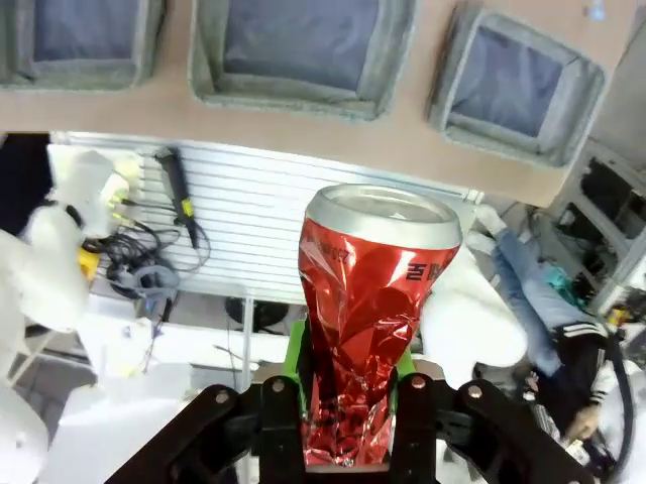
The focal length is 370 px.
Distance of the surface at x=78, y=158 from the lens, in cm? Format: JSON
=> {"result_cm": 67.6}
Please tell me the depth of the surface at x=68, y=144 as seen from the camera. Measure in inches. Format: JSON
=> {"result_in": 26.3}
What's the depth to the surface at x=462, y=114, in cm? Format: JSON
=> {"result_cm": 56.7}
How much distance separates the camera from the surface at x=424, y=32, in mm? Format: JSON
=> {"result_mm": 483}
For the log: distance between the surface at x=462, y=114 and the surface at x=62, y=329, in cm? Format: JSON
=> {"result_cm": 75.8}
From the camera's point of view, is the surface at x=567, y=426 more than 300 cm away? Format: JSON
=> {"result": false}
